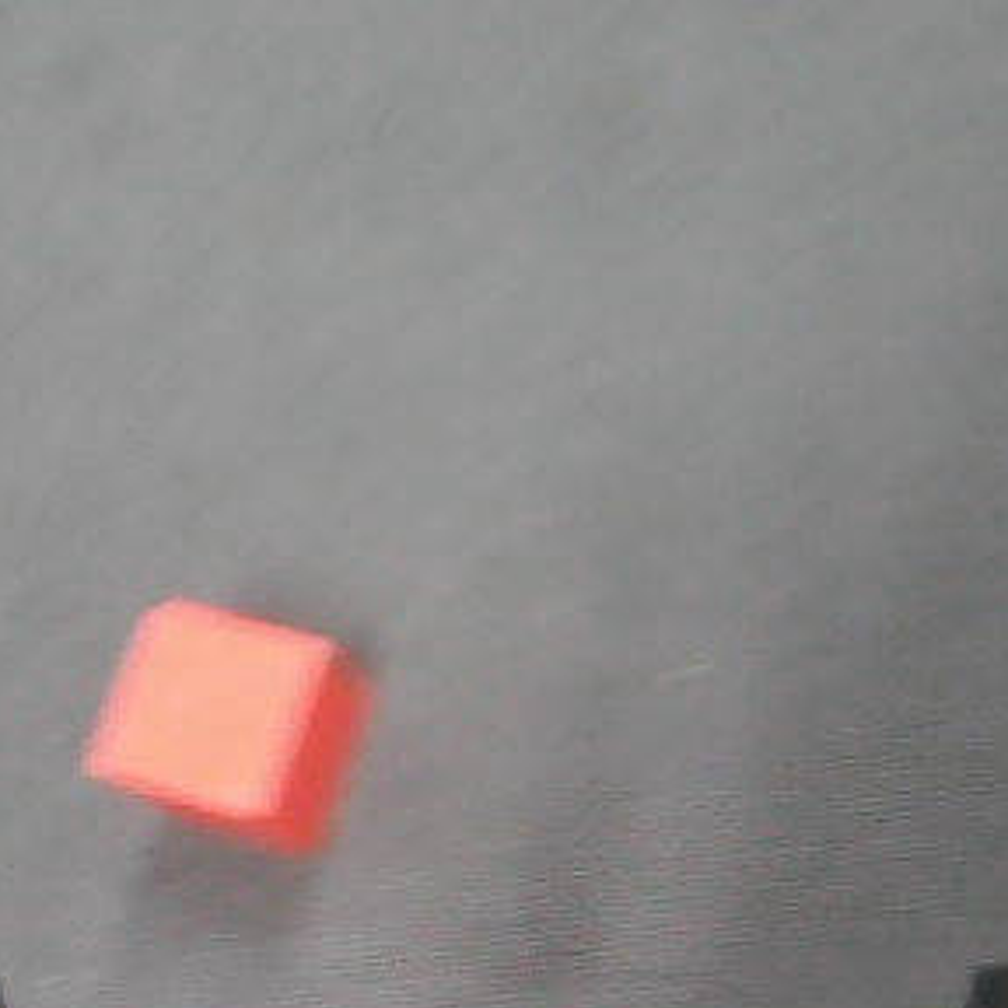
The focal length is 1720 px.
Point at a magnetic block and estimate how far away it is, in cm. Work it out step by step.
Pixel: (232, 719)
Endpoints: (117, 682), (352, 761)
Span in pixels = √((352 − 117)² + (761 − 682)²) = 248 px
Actual span ≈ 5.0 cm
Distance = focal length × actual span / span in pixels = 1720 × 5.0 / 248 = 34.7 cm
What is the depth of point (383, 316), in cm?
38.0
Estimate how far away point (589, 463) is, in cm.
35.9
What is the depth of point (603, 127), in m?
0.387
